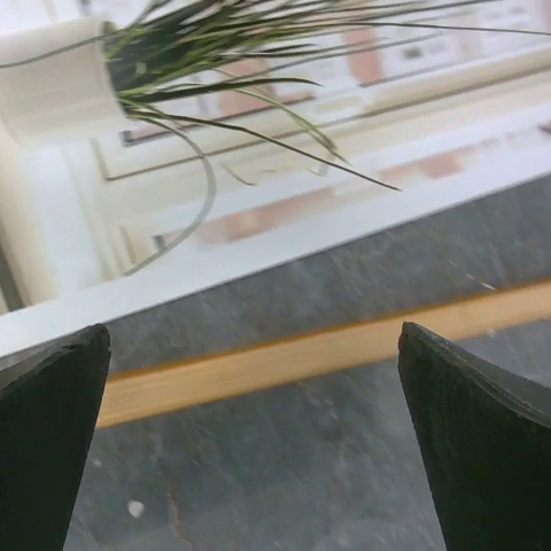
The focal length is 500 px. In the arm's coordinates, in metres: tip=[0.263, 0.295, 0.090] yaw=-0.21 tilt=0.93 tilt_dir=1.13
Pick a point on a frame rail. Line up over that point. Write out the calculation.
Frame rail: at (369, 344)
Going straight down, the gripper lands at: (202, 317)
Gap right in the image ~ 0.077 m
Gap up in the image ~ -0.014 m
Image right, in the arm's axes = (cos(yaw), sin(yaw)) = (cos(-0.21), sin(-0.21)) = (0.978, -0.208)
Image up, in the arm's axes = (-sin(yaw), cos(yaw)) = (0.208, 0.978)
Move = gap right * image right + gap up * image up = 0.077 * (0.978, -0.208) + (-0.014) * (0.208, 0.978) = (0.072, -0.030) m
Goal = tip + move = (0.263, 0.295) + (0.072, -0.030) = (0.335, 0.265) m
Distance to move = sqrt(0.072**2 + (-0.030)**2) = 0.078 m
Lined up to begin with (within 0.02 m)? 0.078 >= 0.02, so no
